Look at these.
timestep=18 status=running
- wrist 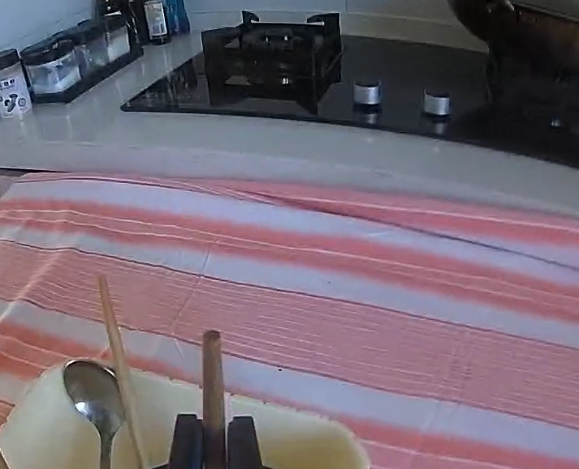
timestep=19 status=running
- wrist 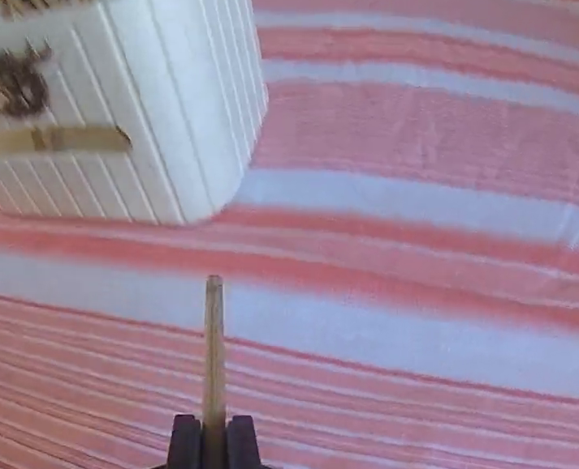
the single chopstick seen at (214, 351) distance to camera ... 0.132 meters
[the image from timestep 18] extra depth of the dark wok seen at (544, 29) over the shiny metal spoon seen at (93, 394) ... 0.301 meters
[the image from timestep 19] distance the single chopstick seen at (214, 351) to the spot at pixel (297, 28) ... 0.305 meters
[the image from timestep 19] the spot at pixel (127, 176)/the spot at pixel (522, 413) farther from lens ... The spot at pixel (127, 176)
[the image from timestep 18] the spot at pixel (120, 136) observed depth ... 0.591 meters
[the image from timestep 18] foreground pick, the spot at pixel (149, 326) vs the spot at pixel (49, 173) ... The spot at pixel (149, 326)
